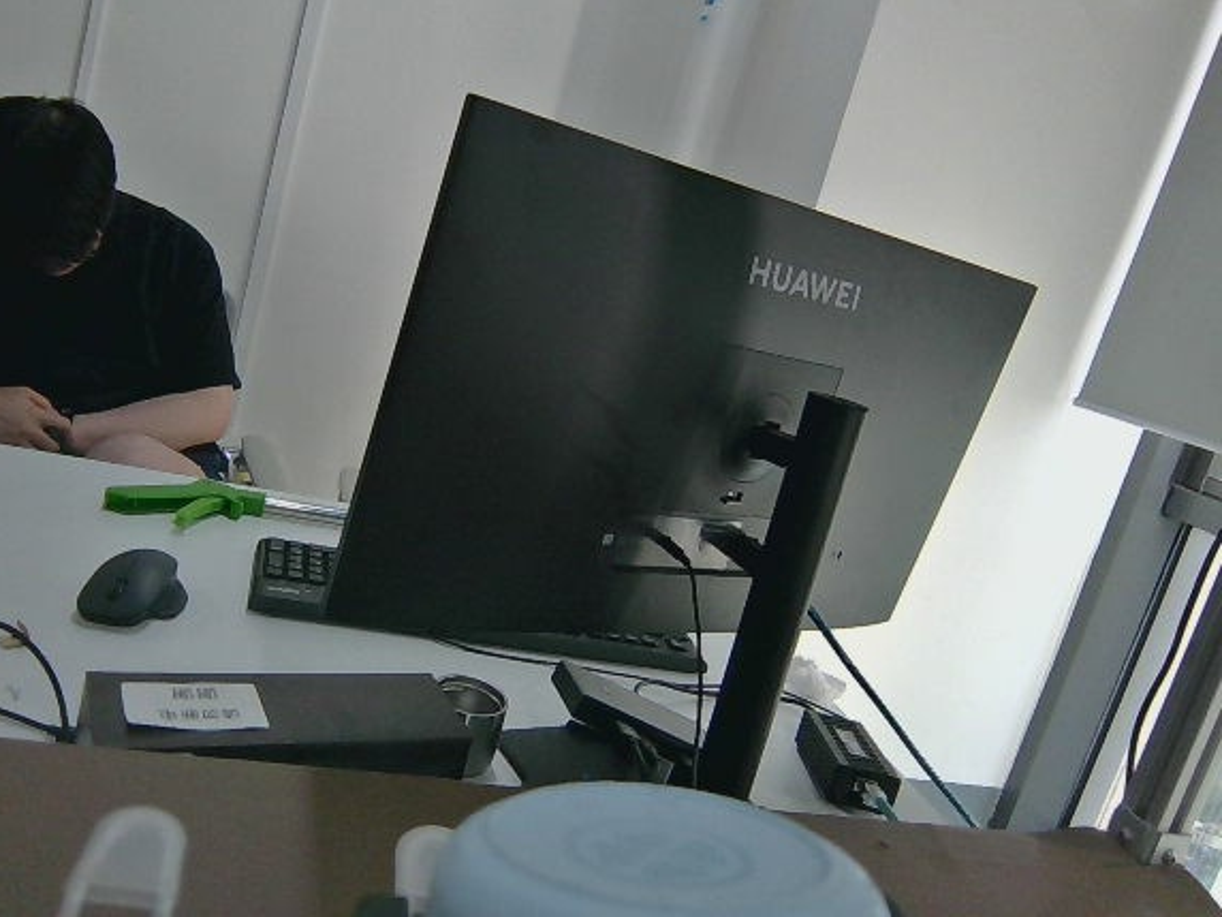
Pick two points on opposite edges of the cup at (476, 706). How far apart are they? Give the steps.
Actual size ≈ 6.1 cm
Endpoints: (468, 676), (490, 759)
Apparent size = √((490 - 468)² + (759 - 676)²) = 86 px
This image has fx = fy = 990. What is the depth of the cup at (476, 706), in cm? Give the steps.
Distance from the camera = focal length · actual size / apparent size = 990 · 6.1 / 86 = 70.2 cm
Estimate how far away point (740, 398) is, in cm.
66.1
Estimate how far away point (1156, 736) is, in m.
0.614
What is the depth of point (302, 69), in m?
2.179
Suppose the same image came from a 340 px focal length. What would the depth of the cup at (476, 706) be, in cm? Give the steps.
Distance from the camera = focal length · actual size / apparent size = 340 · 6.1 / 86 = 24.1 cm
